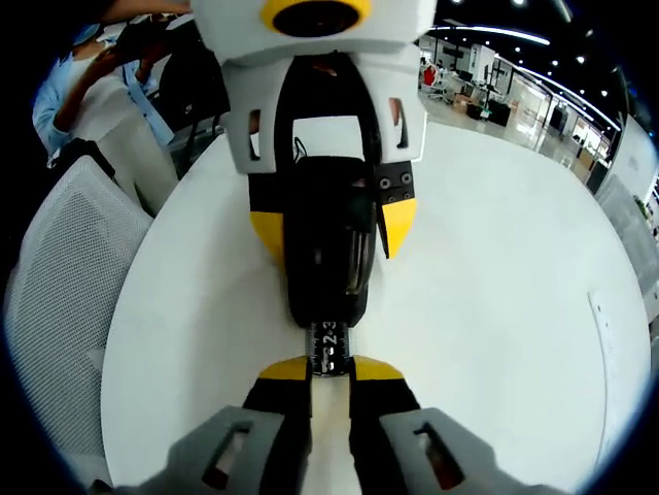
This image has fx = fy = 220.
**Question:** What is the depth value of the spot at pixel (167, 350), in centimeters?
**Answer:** 12.5 cm

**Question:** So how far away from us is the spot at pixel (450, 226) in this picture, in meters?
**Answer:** 0.195 m

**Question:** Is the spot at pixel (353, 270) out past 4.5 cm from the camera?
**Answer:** yep

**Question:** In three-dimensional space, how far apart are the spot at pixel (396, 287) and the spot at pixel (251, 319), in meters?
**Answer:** 0.110 m

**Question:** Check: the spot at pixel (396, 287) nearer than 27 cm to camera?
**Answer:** yep

